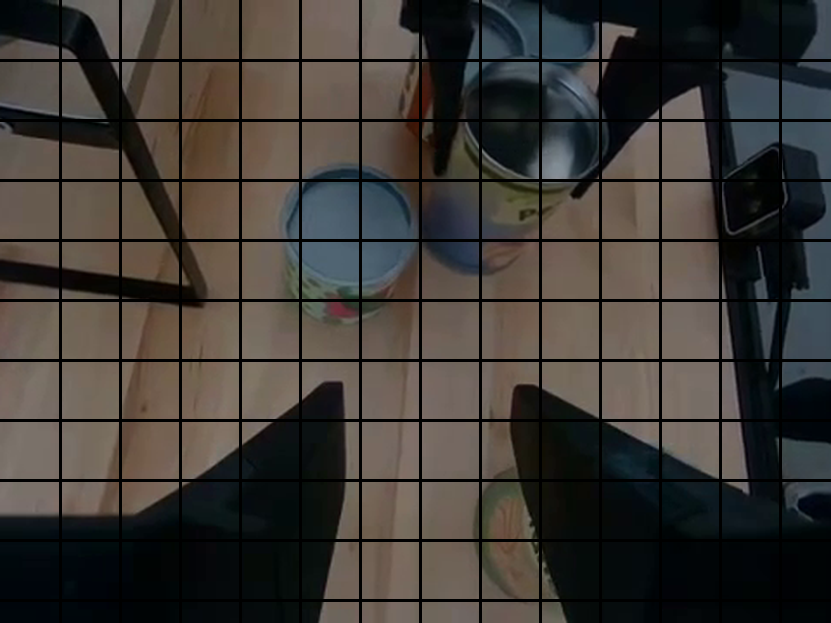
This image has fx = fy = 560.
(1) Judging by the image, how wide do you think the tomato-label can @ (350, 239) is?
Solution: 0.06m
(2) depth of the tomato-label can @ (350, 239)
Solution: 0.27m
